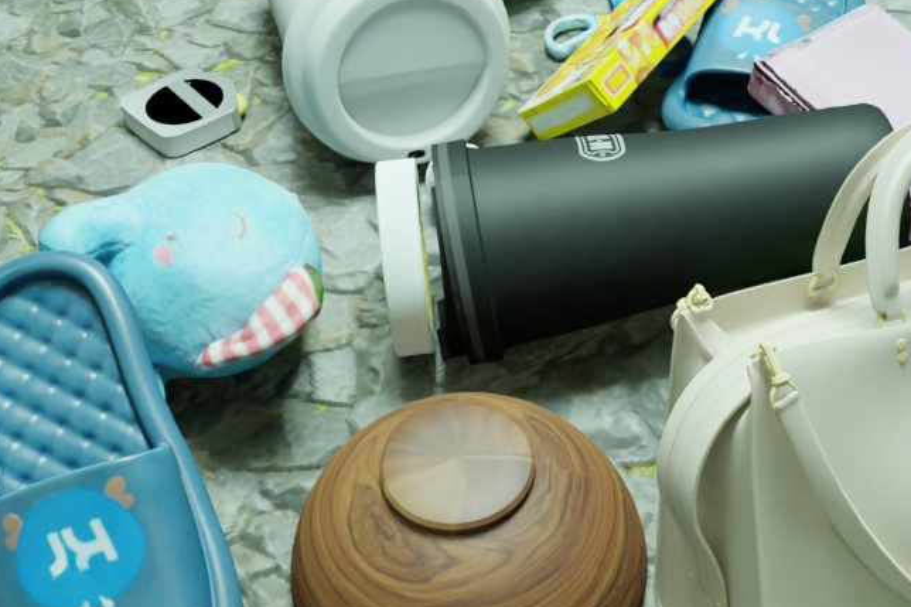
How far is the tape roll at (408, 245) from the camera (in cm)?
62.1
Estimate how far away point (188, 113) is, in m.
0.792
